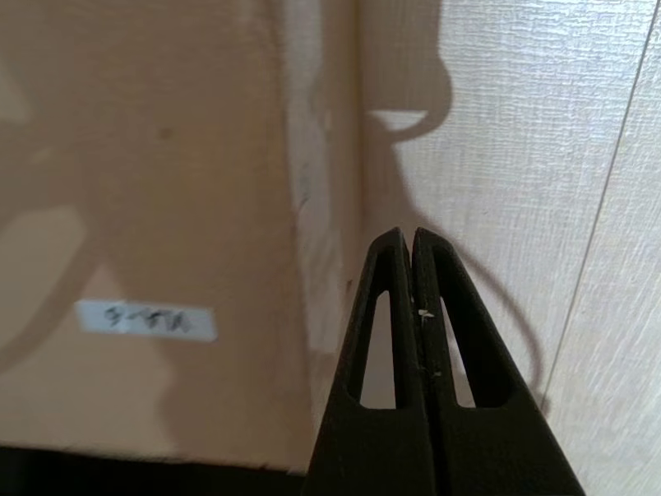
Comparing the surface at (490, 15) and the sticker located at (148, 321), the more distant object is the surface at (490, 15).
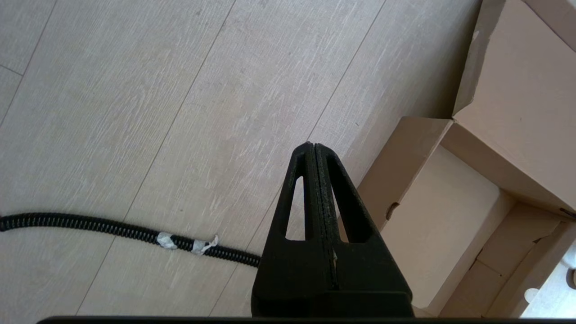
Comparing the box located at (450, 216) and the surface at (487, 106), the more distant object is the box located at (450, 216).
